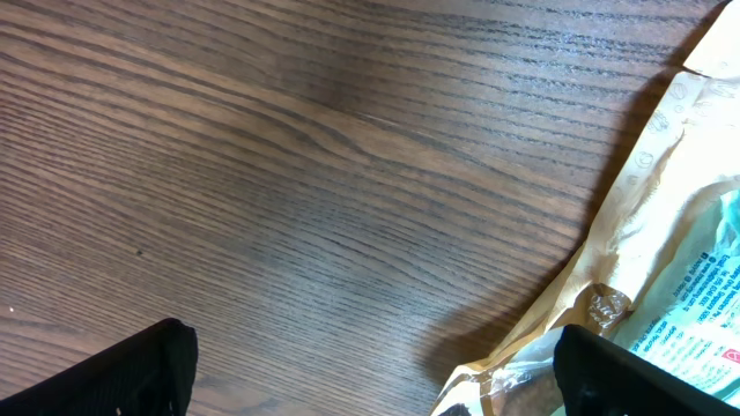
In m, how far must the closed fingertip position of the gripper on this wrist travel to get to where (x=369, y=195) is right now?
0.08

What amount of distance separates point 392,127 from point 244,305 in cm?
11.6

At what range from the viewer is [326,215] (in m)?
0.17

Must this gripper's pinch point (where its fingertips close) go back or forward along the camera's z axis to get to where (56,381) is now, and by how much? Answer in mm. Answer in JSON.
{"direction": "back", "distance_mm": 34}

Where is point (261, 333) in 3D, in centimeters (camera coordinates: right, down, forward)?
(-5.7, 6.4, 19.4)

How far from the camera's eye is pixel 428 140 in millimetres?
149

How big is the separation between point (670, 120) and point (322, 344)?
0.17 m

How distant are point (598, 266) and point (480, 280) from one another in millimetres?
46

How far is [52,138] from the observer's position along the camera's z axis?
0.17 metres

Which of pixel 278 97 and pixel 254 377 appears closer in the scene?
pixel 278 97

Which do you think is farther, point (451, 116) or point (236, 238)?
point (236, 238)

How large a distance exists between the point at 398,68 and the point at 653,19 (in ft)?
0.29

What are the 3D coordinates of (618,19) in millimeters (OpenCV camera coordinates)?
(84, -65, 126)

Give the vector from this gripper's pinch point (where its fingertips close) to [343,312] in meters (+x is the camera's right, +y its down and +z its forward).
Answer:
(-0.013, 0.017, 0.087)

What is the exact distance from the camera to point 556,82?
0.14 m

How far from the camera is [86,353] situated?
0.22m

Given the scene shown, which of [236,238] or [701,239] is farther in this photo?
[236,238]

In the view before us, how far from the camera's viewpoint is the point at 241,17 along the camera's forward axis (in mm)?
142

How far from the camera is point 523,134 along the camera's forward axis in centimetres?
14.3

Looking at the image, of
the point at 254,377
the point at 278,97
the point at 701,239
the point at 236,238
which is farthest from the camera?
the point at 254,377

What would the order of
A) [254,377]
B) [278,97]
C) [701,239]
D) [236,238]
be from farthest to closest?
1. [254,377]
2. [236,238]
3. [278,97]
4. [701,239]

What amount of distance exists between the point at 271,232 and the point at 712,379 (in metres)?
0.17

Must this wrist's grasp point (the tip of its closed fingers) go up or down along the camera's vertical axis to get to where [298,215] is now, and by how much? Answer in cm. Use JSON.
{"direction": "up", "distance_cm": 3.1}

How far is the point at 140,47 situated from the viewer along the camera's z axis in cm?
15.0

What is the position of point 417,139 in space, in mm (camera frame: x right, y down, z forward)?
(18, -28, 149)

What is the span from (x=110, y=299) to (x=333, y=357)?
0.407ft

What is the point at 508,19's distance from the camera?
0.13 meters
